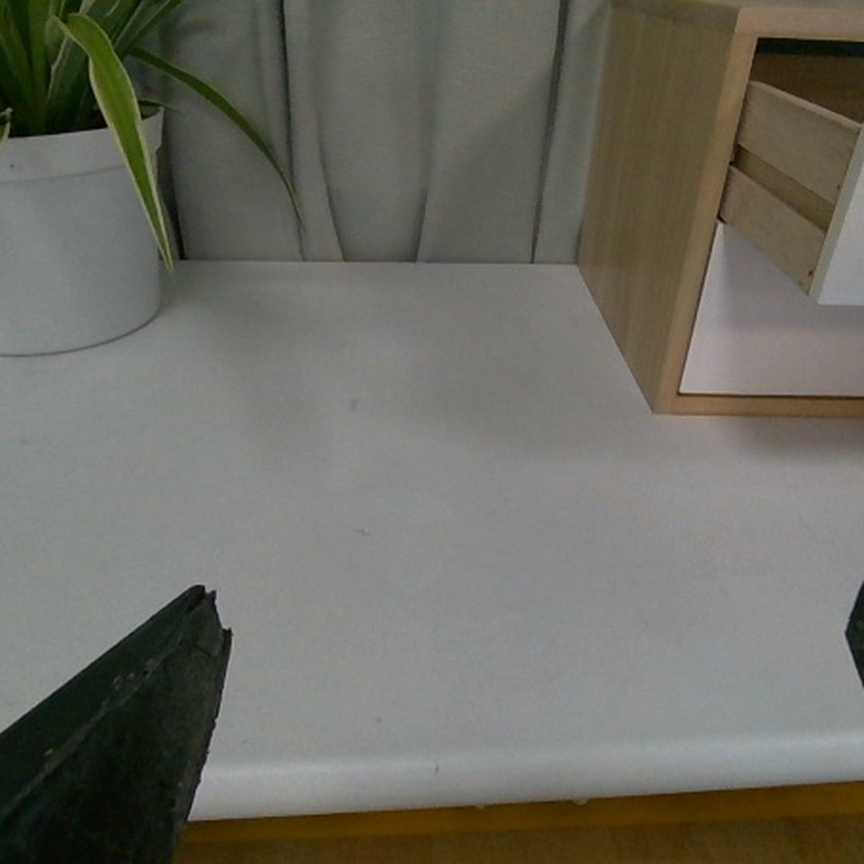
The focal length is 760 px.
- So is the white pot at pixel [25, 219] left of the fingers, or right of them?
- Left, that's it.
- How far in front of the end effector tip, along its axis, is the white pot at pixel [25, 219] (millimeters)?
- Roughly 361 millimeters ahead of the tips.
